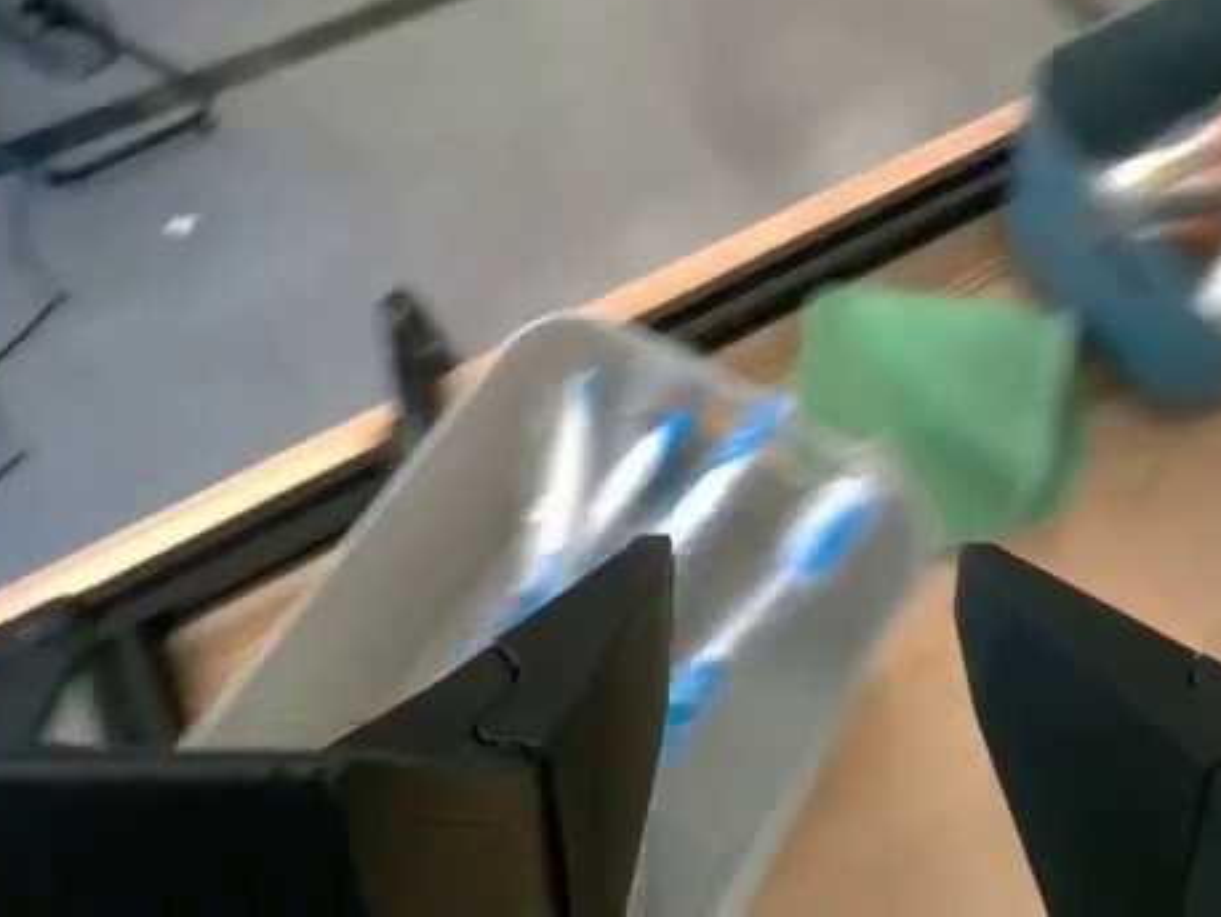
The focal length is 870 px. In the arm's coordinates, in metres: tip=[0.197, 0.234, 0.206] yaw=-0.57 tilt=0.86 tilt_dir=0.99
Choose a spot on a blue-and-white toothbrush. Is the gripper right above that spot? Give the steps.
Blue-and-white toothbrush: at (835, 515)
Spot straight below the gripper: (768, 778)
Error right in the picture ≈ 0.017 m
Error up in the picture ≈ 0.061 m
Picture right, in the arm's axes = (cos(yaw), sin(yaw)) = (cos(-0.57), sin(-0.57)) = (0.842, -0.540)
Picture up, in the arm's axes = (-sin(yaw), cos(yaw)) = (0.540, 0.842)
Move = error right * picture right + error up * picture up = 0.017 * (0.842, -0.540) + 0.061 * (0.540, 0.842) = (0.047, 0.042) m
Target = tip + move = (0.197, 0.234) + (0.047, 0.042) = (0.244, 0.276) m
Distance to move = sqrt(0.047^2 + 0.042^2) = 0.063 m
Lined up (within 0.02 m)? 0.063 >= 0.02, so no
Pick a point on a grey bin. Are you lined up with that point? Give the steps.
Grey bin: at (369, 638)
Spot straight below the gripper: (768, 778)
Error right in the picture ≈ -0.112 m
Error up in the picture ≈ 0.034 m
Picture right, in the arm's axes = (cos(yaw), sin(yaw)) = (cos(-0.57), sin(-0.57)) = (0.842, -0.540)
Picture up, in the arm's axes = (-sin(yaw), cos(yaw)) = (0.540, 0.842)
Move = error right * picture right + error up * picture up = -0.112 * (0.842, -0.540) + 0.034 * (0.540, 0.842) = (-0.076, 0.089) m
Target = tip + move = (0.197, 0.234) + (-0.076, 0.089) = (0.121, 0.323) m
Distance to move = sqrt((-0.076)^2 + 0.089^2) = 0.117 m
Lined up (within 0.02 m)? 0.117 >= 0.02, so no
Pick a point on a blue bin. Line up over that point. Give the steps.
Blue bin: at (1163, 59)
Spot straight below the gripper: (768, 778)
Error right in the picture ≈ 0.158 m
Error up in the picture ≈ 0.259 m
Picture right, in the arm's axes = (cos(yaw), sin(yaw)) = (cos(-0.57), sin(-0.57)) = (0.842, -0.540)
Picture up, in the arm's axes = (-sin(yaw), cos(yaw)) = (0.540, 0.842)
Move = error right * picture right + error up * picture up = 0.158 * (0.842, -0.540) + 0.259 * (0.540, 0.842) = (0.273, 0.133) m
Target = tip + move = (0.197, 0.234) + (0.273, 0.133) = (0.470, 0.367) m
Distance to move = sqrt(0.273^2 + 0.133^2) = 0.304 m
Lined up before the move (within 0.02 m)? 0.304 >= 0.02, so no
